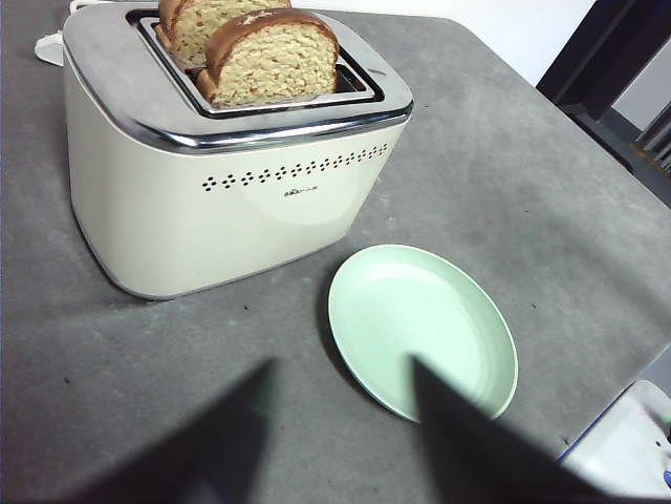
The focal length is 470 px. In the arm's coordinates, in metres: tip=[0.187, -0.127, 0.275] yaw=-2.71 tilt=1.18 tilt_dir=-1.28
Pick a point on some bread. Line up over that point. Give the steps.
Bread: pixel (274, 55)
Where the gripper would land: below the image
Gap right in the image ≈ -0.037 m
Gap up in the image ≈ 0.254 m
Image right, in the arm's axes = (cos(yaw), sin(yaw)) = (cos(-2.71), sin(-2.71)) = (-0.908, -0.418)
Image up, in the arm's axes = (-sin(yaw), cos(yaw)) = (0.418, -0.908)
Move = gap right × image right + gap up × image up = -0.037 × (-0.908, -0.418) + 0.254 × (0.418, -0.908) = (0.140, -0.215) m
Goal = tip + move = (0.187, -0.127) + (0.140, -0.215) = (0.327, -0.342) m
Distance to move = √(0.140² + (-0.215)²) = 0.257 m
Lined up already (within 0.02 m)? 0.257 ≥ 0.02, so no
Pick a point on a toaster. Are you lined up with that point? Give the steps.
Toaster: pixel (196, 194)
Where the gripper would land: below the image
Gap right in the image ≈ -0.066 m
Gap up in the image ≈ 0.178 m
Image right, in the arm's axes = (cos(yaw), sin(yaw)) = (cos(-2.71), sin(-2.71)) = (-0.908, -0.418)
Image up, in the arm's axes = (-sin(yaw), cos(yaw)) = (0.418, -0.908)
Move = gap right × image right + gap up × image up = -0.066 × (-0.908, -0.418) + 0.178 × (0.418, -0.908) = (0.134, -0.134) m
Goal = tip + move = (0.187, -0.127) + (0.134, -0.134) = (0.321, -0.261) m
Distance to move = √(0.134² + (-0.134)²) = 0.190 m
Lined up (within 0.02 m)? 0.190 ≥ 0.02, so no
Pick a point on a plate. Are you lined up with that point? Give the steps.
Plate: pixel (402, 301)
Where the gripper would land: below the image
Gap right in the image ≈ 0.143 m
Gap up in the image ≈ 0.253 m
Image right, in the arm's axes = (cos(yaw), sin(yaw)) = (cos(-2.71), sin(-2.71)) = (-0.908, -0.418)
Image up, in the arm's axes = (-sin(yaw), cos(yaw)) = (0.418, -0.908)
Move = gap right × image right + gap up × image up = 0.143 × (-0.908, -0.418) + 0.253 × (0.418, -0.908) = (-0.024, -0.289) m
Goal = tip + move = (0.187, -0.127) + (-0.024, -0.289) = (0.163, -0.416) m
Distance to move = √((-0.024)² + (-0.289)²) = 0.290 m
Lined up (within 0.02 m)? 0.290 ≥ 0.02, so no
